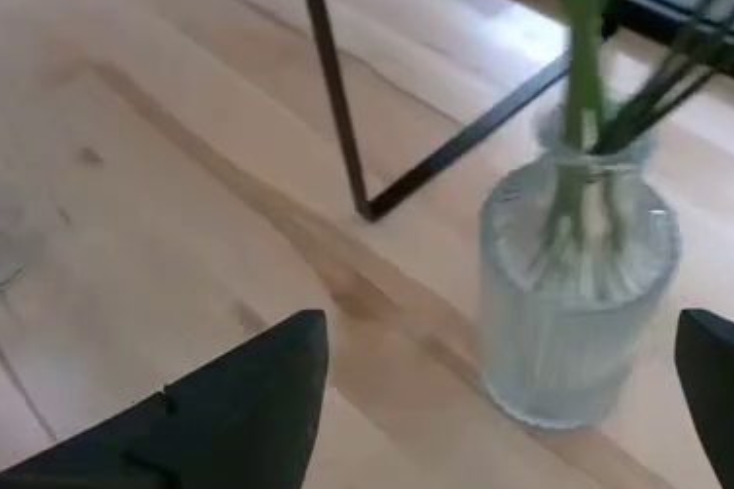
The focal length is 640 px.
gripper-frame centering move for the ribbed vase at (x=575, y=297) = right by 2.2 centimetres / down by 2.3 centimetres
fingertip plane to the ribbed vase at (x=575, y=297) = 6.3 centimetres
